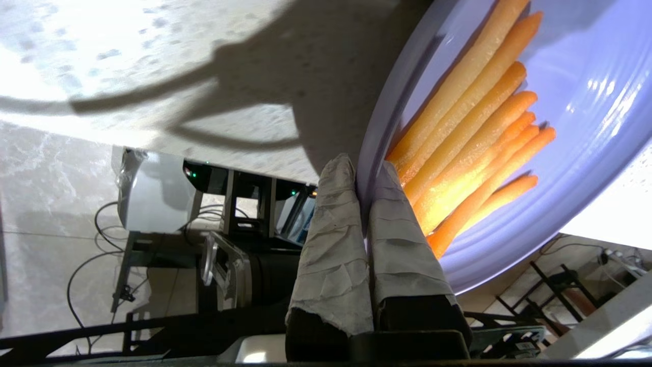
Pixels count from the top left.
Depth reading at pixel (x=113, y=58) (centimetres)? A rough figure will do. About 12 cm.
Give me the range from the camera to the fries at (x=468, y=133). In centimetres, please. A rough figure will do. I'd estimate 15 cm.
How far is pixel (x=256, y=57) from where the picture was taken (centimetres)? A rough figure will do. Approximately 14 cm.
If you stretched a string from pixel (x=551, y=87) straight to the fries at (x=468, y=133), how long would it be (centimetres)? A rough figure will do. approx 6 cm
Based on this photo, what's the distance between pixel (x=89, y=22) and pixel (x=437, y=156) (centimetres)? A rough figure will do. The distance is about 14 cm.
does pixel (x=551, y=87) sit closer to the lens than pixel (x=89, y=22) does No
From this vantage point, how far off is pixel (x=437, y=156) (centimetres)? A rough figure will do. Its depth is about 15 cm.
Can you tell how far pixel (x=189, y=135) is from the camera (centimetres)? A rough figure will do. About 15 cm.
